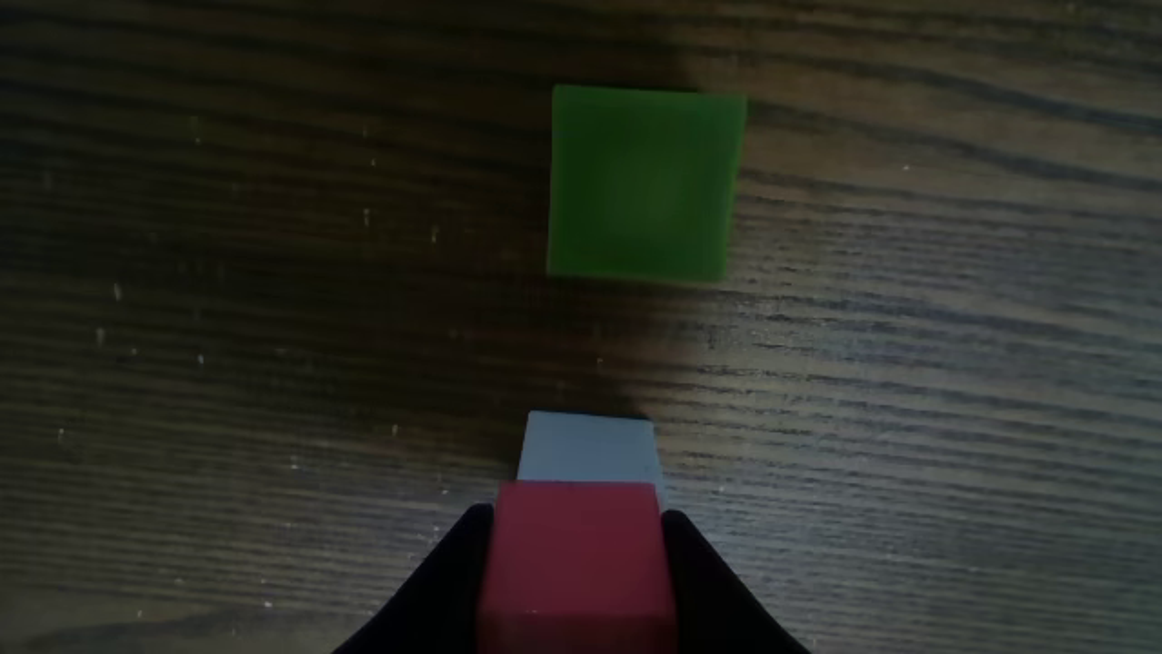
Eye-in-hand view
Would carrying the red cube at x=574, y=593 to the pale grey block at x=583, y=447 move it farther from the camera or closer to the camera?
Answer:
farther
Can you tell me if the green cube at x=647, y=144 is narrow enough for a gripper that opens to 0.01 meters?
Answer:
no
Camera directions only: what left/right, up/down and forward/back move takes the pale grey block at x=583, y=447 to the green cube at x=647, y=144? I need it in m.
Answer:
right 0.008 / up 0.048 / back 0.032
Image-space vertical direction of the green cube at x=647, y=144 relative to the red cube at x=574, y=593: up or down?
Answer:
up
